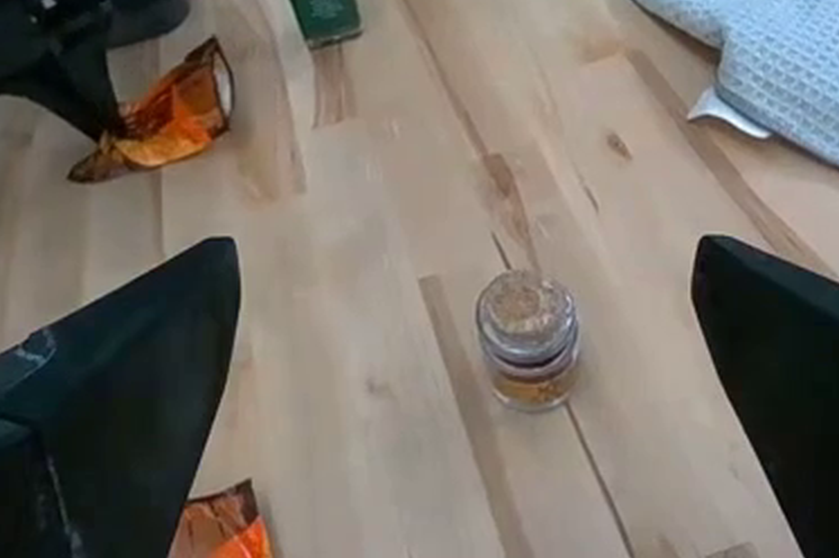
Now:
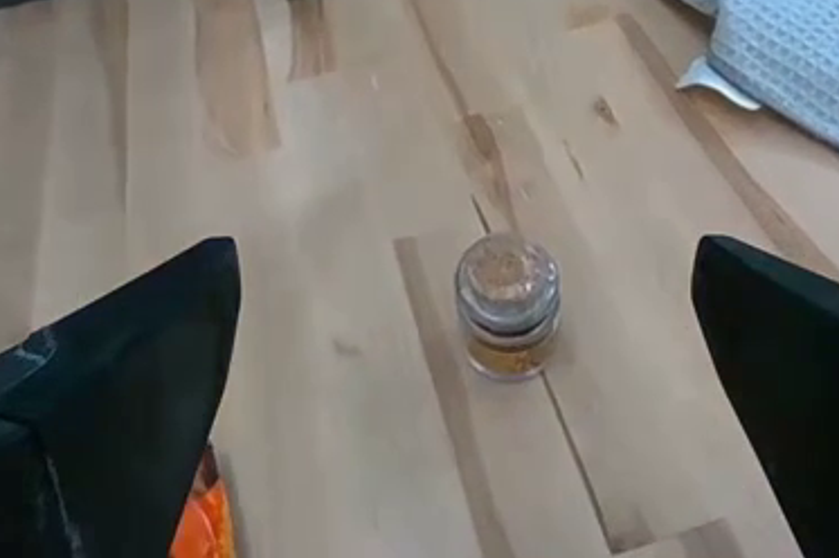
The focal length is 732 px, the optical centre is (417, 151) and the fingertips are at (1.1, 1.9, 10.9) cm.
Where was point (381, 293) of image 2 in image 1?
[408, 331]
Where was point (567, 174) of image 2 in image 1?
[584, 208]
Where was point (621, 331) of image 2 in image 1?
[641, 360]
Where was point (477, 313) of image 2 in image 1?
[498, 347]
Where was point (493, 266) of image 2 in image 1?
[511, 301]
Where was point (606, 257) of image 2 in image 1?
[623, 289]
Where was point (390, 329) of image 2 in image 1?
[418, 366]
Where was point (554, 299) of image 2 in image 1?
[572, 330]
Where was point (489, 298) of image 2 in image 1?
[507, 331]
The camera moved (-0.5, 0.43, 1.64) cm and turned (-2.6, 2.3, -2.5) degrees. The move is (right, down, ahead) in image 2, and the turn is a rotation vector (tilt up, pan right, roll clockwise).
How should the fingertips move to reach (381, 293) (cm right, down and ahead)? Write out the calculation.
Same point in image 1: (408, 331)
Lens distortion: small
With the camera's turn undone = (408, 331) rotated by (2.6, -2.3, 2.5) degrees = (372, 295)
Disparity in x = 372 - 381 = -9 px, too small to triangulate
Depth by eye ≈ 33.9 cm
Right of the camera = (x - centre x) · depth / focal length = (381 - 417) · 33.9 / 732 = -1.7 cm
Down from the camera = (y - centre y) · depth / focal length = (293 - 151) · 33.9 / 732 = 6.6 cm
From the fingertips = (right, down, depth) - fingertips = (-1.7, 6.6, 33.9) - (1.1, 1.9, 10.9) = (-2.8, 4.7, 23.0) cm
Between the fingers? no
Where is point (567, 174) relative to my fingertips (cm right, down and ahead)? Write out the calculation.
Same point in image 1: (584, 208)
Lens distortion: small
With the camera's turn undone = (584, 208) rotated by (2.6, -2.3, 2.5) degrees = (551, 181)
Disparity in x = 551 - 567 = -16 px
Pixels from centre = 551 - 417 = 134 px
Depth = (focal length · move right - pixels from centre · move ahead) / disparity = (732 · (-0.5) - 134 · 1.64) / (-16) = (-366 - 219.76) / (-16) = -585.76 / (-16) = 36.6 cm
Right of the camera = (x - centre x) · depth / focal length = (567 - 417) · 36.6 / 732 = 7.5 cm
Down from the camera = (y - centre y) · depth / focal length = (174 - 151) · 36.6 / 732 = 1.2 cm
From the fingertips = (right, down, depth) - fingertips = (7.5, 1.2, 36.6) - (1.1, 1.9, 10.9) = (6.4, -0.7, 25.7) cm
Between the fingers? no
